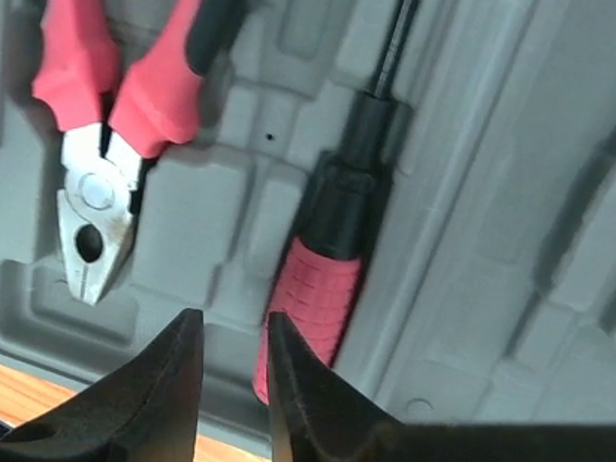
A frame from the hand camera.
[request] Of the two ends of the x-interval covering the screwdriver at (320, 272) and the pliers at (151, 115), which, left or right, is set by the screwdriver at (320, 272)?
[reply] right
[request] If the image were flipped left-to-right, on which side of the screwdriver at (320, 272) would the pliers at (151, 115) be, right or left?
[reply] right
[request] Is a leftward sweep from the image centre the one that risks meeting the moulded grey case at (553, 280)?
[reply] no
